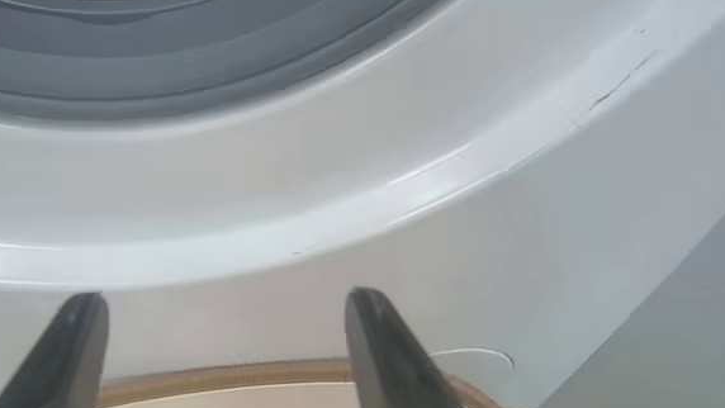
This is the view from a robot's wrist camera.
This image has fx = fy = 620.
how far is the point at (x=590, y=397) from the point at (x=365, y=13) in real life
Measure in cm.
They're about 46.6 cm apart.
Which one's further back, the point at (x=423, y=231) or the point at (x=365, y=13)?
The more distant is the point at (x=423, y=231).
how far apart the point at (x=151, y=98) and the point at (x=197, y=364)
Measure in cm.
Just about 17.4 cm.
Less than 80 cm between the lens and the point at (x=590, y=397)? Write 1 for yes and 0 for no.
1
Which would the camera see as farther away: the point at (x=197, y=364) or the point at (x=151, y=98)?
The more distant is the point at (x=197, y=364).
